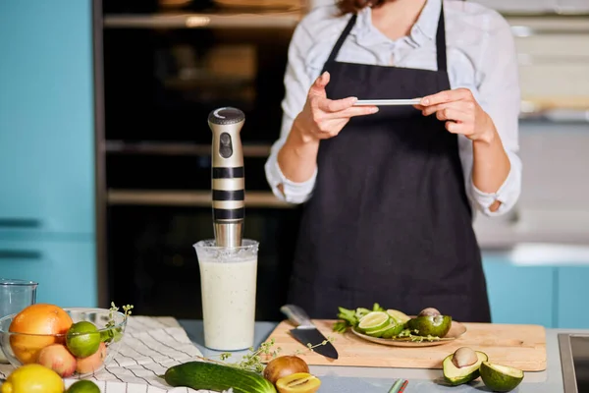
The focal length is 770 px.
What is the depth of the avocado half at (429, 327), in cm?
122.2
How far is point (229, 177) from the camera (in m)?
1.256
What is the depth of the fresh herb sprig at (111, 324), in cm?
107.1
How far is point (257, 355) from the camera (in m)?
1.123
